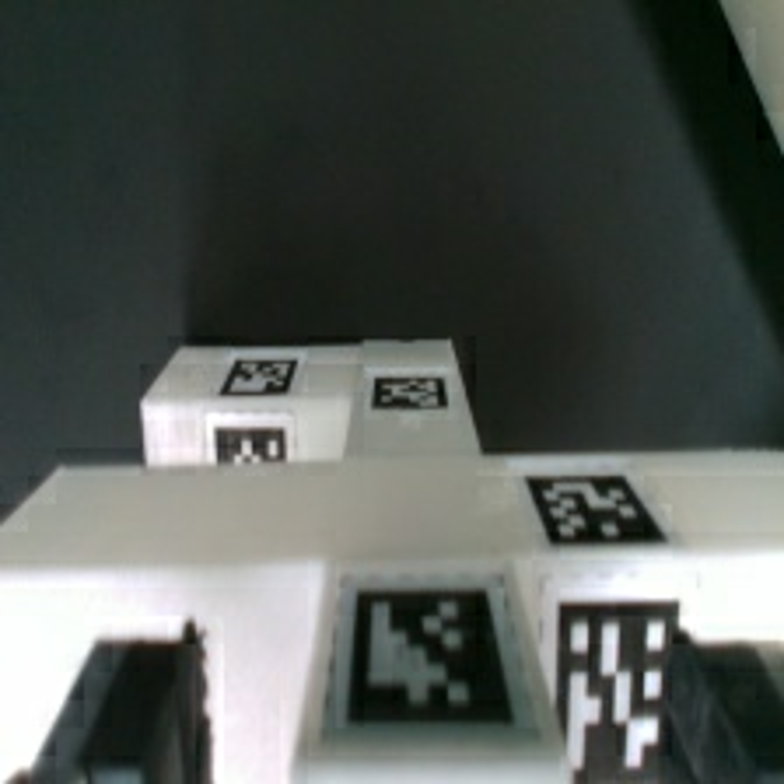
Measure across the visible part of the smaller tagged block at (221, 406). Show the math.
True size ~ 4.9 cm
Edge pixels: (141, 406), (351, 406)
Size in pixels = 351 - 141 = 210 px
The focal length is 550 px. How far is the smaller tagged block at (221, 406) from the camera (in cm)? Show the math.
Distance = focal length * true size / size in pixels = 550 * 4.9 / 210 = 12.8 cm
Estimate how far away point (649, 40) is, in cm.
17.0
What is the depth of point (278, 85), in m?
0.172
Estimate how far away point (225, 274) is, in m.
0.180
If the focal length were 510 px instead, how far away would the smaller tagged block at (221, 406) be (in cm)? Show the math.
Distance = focal length * true size / size in pixels = 510 * 4.9 / 210 = 11.9 cm
